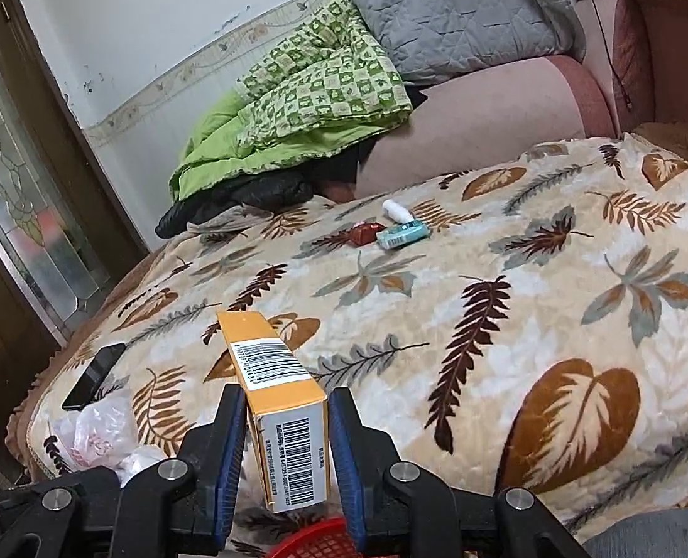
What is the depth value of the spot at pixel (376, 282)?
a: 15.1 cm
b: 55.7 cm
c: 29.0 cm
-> b
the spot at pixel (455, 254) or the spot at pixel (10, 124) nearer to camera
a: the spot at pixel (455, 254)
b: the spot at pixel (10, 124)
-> a
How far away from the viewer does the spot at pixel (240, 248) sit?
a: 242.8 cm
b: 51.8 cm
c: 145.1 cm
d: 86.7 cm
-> d
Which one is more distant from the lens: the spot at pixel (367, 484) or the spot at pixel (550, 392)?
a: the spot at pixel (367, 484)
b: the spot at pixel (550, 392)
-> b
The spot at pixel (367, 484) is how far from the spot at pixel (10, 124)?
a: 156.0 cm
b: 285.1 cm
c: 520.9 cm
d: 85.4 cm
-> a
